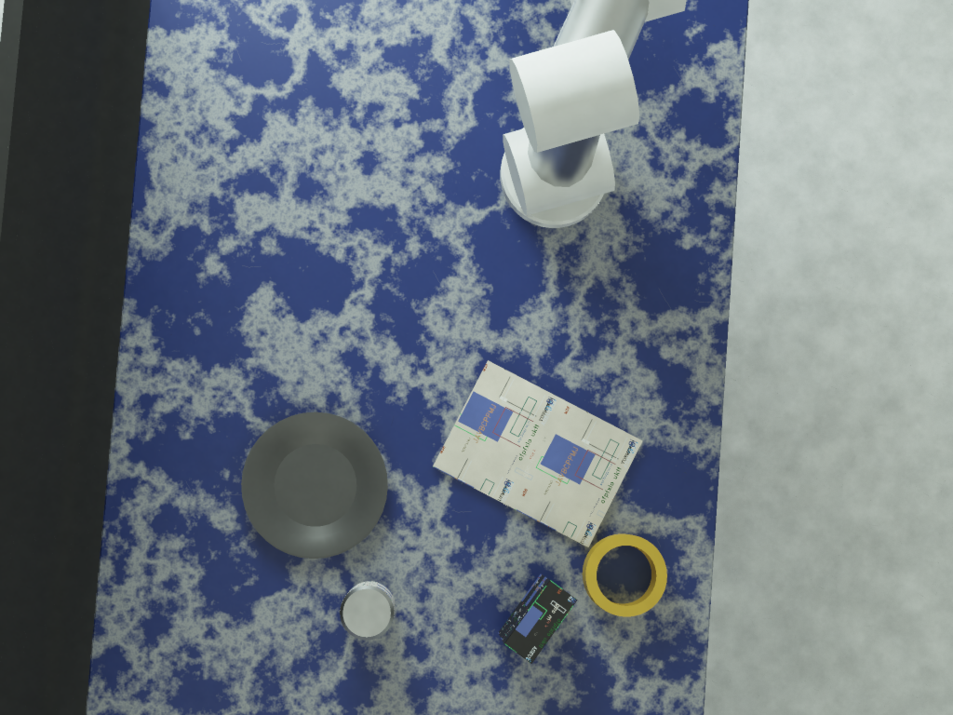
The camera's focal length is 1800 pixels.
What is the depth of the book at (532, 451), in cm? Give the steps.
Physical size ≈ 22.5 cm
Endpoints: (460, 413), (615, 494)
Size in pixels = √((615 - 460)² + (494 - 413)²) = 175 px
Depth = focal length · physical size / size in pixels = 1800 · 22.5 / 175 = 231.4 cm
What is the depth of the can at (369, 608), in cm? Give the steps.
Physical size ≈ 6.9 cm
Endpoints: (347, 631), (388, 590)
Size in pixels = √((388 - 347)² + (631 - 590)²) = 58 px
Depth = focal length · physical size / size in pixels = 1800 · 6.9 / 58 = 214.1 cm
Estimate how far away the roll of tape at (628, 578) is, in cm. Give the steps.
Physical size ≈ 10.6 cm
Endpoints: (595, 545), (655, 605)
Size in pixels = √((655 - 595)² + (605 - 545)²) = 85 px
Depth = focal length · physical size / size in pixels = 1800 · 10.6 / 85 = 224.5 cm
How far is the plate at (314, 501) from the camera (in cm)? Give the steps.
Physical size ≈ 18.5 cm
Endpoints: (314, 412), (314, 558)
Size in pixels = 558 - 412 = 146 px
Depth = focal length · physical size / size in pixels = 1800 · 18.5 / 146 = 228.1 cm
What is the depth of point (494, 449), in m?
2.31
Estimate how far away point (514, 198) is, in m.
2.31
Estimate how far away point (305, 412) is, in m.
2.30
